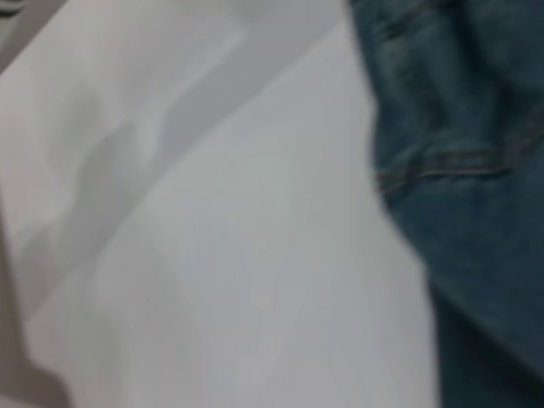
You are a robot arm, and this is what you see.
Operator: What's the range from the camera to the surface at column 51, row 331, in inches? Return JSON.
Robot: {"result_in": 17.5}
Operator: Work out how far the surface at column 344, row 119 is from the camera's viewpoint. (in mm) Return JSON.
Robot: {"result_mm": 375}
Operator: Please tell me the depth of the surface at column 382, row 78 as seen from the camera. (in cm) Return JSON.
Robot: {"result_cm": 34.1}
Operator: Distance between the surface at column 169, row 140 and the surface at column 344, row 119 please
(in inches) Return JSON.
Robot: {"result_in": 5.8}
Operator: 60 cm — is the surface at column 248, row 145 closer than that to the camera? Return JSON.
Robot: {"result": true}
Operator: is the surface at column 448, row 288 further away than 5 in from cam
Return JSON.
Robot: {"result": true}
